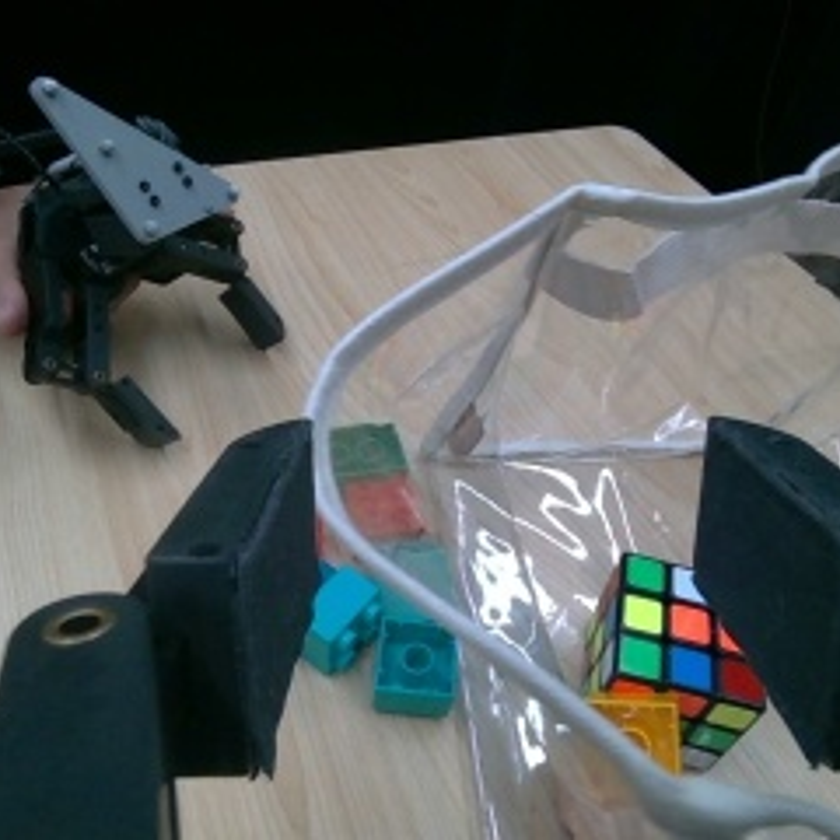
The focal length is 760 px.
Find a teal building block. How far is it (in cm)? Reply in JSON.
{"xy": [414, 656], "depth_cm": 30.7}
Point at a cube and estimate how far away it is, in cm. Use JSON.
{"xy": [659, 649], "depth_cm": 28.0}
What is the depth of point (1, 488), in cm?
35.4
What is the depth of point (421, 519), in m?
0.374
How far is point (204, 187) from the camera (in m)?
0.345
